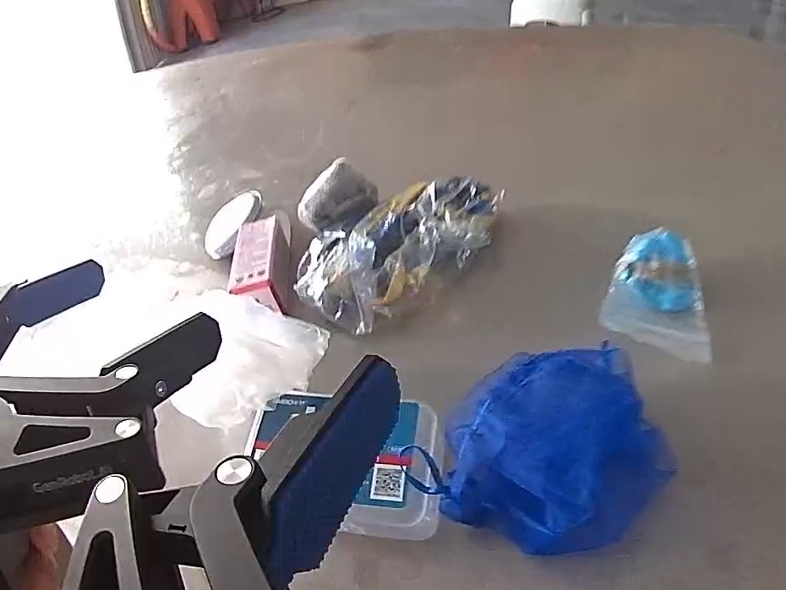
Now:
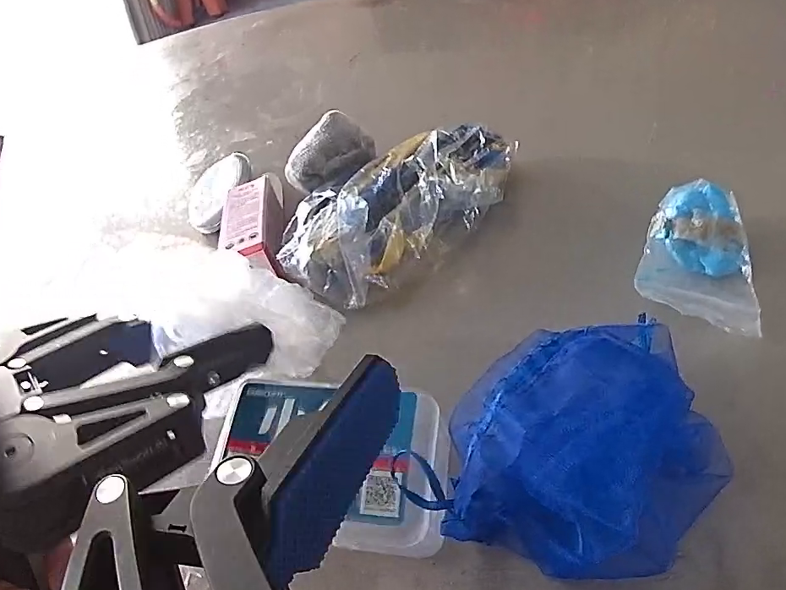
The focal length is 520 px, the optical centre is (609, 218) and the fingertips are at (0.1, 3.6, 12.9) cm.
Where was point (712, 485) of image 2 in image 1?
[660, 479]
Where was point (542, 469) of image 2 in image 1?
[519, 459]
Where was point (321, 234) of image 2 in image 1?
[334, 269]
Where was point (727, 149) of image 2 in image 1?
[694, 197]
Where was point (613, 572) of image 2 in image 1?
[577, 546]
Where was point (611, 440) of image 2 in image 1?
[576, 438]
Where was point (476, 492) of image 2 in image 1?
[467, 480]
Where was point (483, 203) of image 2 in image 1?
[473, 246]
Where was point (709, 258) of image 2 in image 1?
[666, 295]
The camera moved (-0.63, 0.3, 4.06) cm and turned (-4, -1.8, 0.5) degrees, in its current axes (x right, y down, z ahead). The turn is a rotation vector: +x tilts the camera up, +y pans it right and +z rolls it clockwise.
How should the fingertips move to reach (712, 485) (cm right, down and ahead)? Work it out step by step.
In image 1: (660, 479)
Lens distortion: noticeable, but triangulation still works here
Without the rotation = (660, 479) rotated by (4, 1.8, -0.5) degrees = (677, 435)
Disparity in y = 435 − 485 = -50 px
Pixels from centre = 435 − 218 = 217 px
Depth = (focal length × move down − pixels from centre × move ahead) ÷ disparity = (520 × 0.3 − 217 × 4.06) ÷ (-50) = (156 − 881.02) ÷ (-50) = -725.02 ÷ (-50) = 14.5 cm
Right of the camera ≈ 3.2 cm
Down from the camera ≈ 8.4 cm
Offset = (right, down, depth) − fingertips = (3.2, 8.4, 14.5) − (0.1, 3.6, 12.9) = (3.1, 4.8, 1.6) cm
Between the fingers? no
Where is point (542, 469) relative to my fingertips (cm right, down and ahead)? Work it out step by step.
In image 1: (519, 459)
Lens distortion: noticeable, but triangulation still works here
Without the rotation = (519, 459) rotated by (4, 1.8, -0.5) degrees = (540, 416)
Disparity in y = 416 − 469 = -53 px
Pixels from centre = 416 − 218 = 198 px
Depth = (focal length × move down − pixels from centre × move ahead) ÷ disparity = (520 × 0.3 − 198 × 4.06) ÷ (-53) = (156 − 803.88) ÷ (-53) = -647.88 ÷ (-53) = 12.2 cm
Right of the camera ≈ -1.7 cm
Down from the camera ≈ 6.5 cm
Offset = (right, down, depth) − fingertips = (-1.7, 6.5, 12.2) − (0.1, 3.6, 12.9) = (-1.8, 2.9, -0.7) cm
Between the fingers? no
